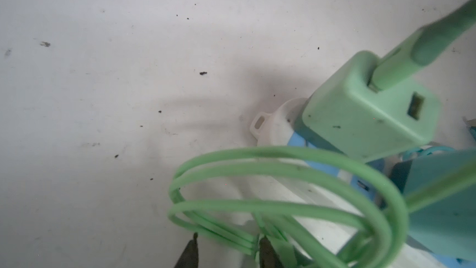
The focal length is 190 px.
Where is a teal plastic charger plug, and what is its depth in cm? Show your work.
Pixel: (369, 116)
Endpoints: (391, 50), (434, 132)
Apparent span = sqrt((434 - 391)^2 + (132 - 50)^2) = 93 px
Actual span: about 3.5 cm
Distance from the camera = focal length * actual span / apparent span = 190 * 3.5 / 93 = 7.2 cm
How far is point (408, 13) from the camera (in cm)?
20.9
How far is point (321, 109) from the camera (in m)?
0.09
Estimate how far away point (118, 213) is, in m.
0.11
